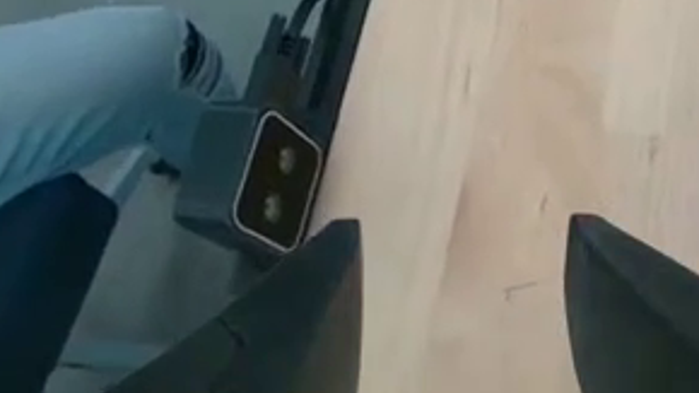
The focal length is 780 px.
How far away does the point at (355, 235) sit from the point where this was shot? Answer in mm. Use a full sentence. The point at (355, 235) is at a depth of 98 mm.
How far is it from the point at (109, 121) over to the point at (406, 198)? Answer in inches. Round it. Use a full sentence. A straight line from the point at (109, 121) to the point at (406, 198) would be 19 in long.
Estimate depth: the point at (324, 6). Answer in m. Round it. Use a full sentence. The depth of the point at (324, 6) is 0.33 m.
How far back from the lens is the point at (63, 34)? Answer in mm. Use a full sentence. The point at (63, 34) sits 677 mm from the camera.
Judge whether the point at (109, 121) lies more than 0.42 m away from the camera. yep
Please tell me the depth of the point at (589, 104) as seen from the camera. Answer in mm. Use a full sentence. The distance from the camera to the point at (589, 104) is 282 mm.
